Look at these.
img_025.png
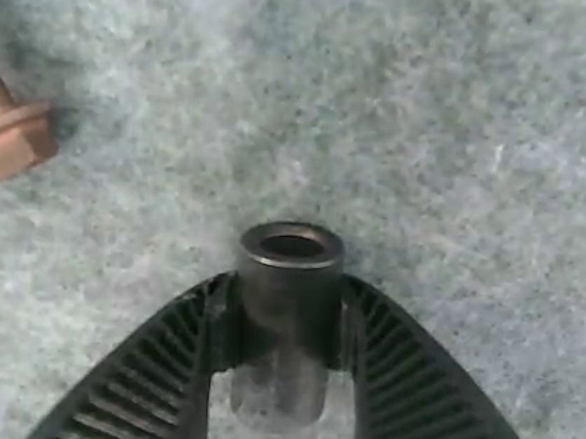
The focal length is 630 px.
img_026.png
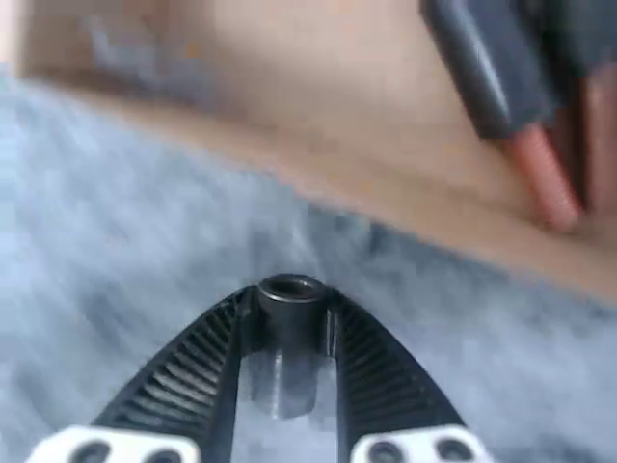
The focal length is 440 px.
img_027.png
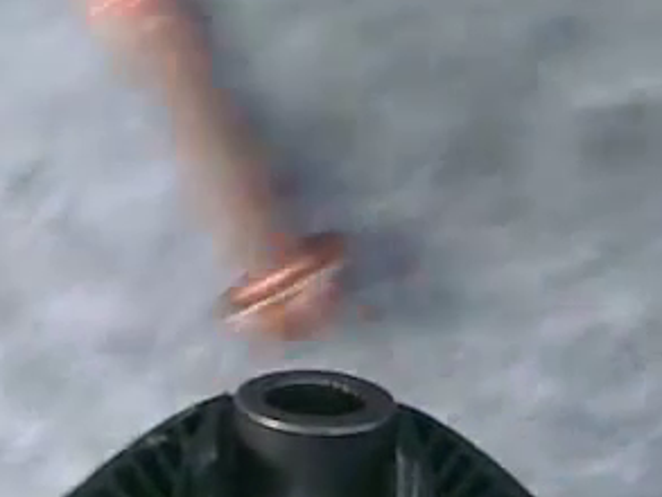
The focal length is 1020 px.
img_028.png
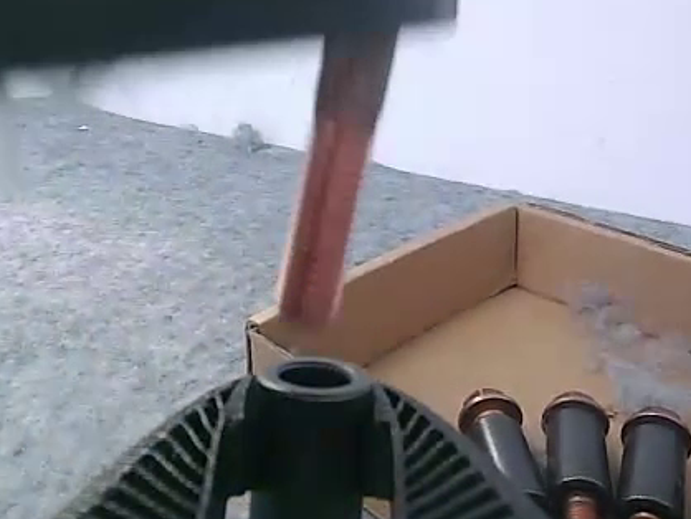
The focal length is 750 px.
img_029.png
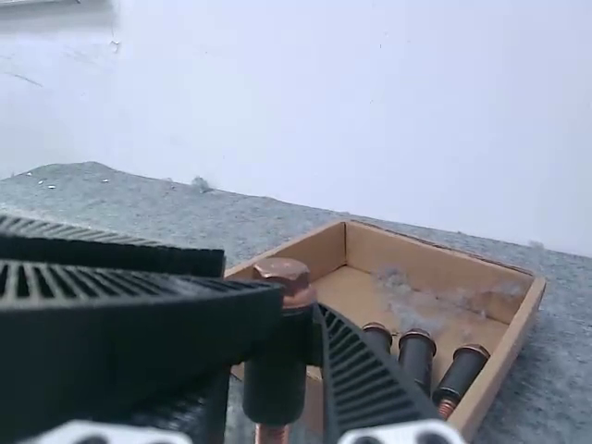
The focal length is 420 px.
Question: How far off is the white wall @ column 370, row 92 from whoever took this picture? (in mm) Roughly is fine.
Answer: The white wall @ column 370, row 92 sits about 427 mm away.

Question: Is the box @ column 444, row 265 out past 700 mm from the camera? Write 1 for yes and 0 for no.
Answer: 0

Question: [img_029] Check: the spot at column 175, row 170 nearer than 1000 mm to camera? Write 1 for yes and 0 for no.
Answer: 1

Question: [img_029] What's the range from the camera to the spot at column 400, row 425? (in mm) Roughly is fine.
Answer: Somewhere near 74 mm.

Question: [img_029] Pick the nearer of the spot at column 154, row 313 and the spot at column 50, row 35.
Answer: Closer: the spot at column 154, row 313

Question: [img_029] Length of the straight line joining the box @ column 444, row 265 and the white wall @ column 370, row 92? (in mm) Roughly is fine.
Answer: Estimated: 206 mm.

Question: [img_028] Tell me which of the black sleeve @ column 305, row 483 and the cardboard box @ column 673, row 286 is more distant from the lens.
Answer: It's the cardboard box.

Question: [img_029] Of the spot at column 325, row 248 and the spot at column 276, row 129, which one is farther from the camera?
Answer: The spot at column 276, row 129 is more distant.

